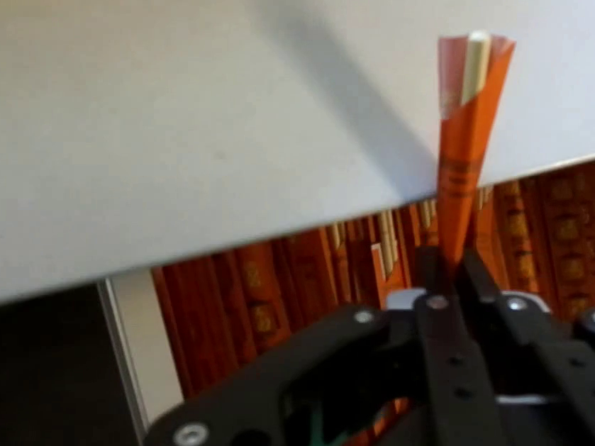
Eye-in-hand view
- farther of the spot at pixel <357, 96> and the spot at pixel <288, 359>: The spot at pixel <357, 96>
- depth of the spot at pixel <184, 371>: 253 millimetres
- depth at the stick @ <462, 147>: 128 millimetres
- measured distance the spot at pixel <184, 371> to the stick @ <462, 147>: 181 millimetres
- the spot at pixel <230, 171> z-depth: 135 millimetres
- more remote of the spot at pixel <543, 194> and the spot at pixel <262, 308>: The spot at pixel <543, 194>
